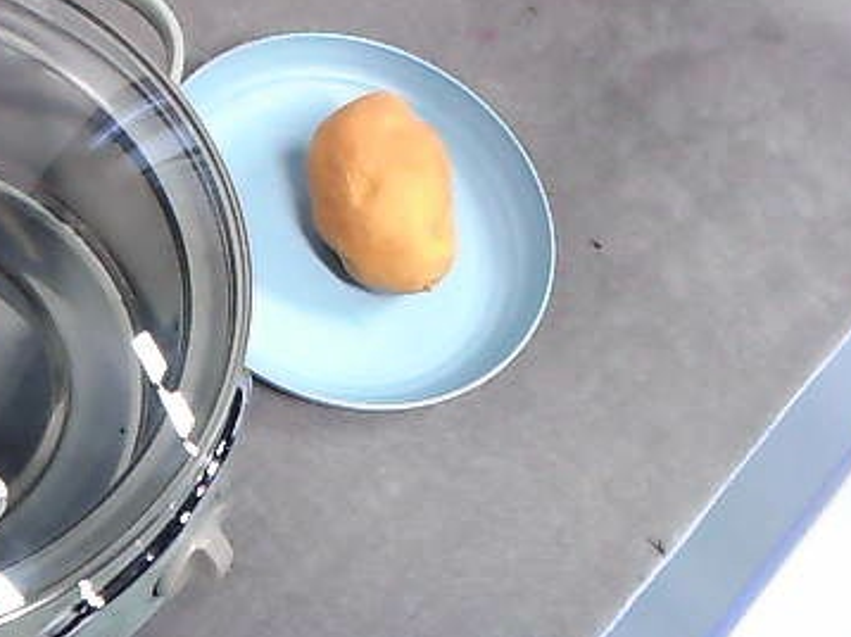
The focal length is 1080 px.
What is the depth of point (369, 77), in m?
0.55
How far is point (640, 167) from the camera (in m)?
0.58
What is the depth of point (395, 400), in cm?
48.7
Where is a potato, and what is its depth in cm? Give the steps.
Location: (381, 188)
Opposite edges: (374, 91), (387, 290)
Size in pixels = √((387 − 374)² + (290 − 91)²) = 199 px
Real size ≈ 9.1 cm
Distance = focal length × real size ÷ size in pixels = 1080 × 9.1 ÷ 199 = 49.4 cm
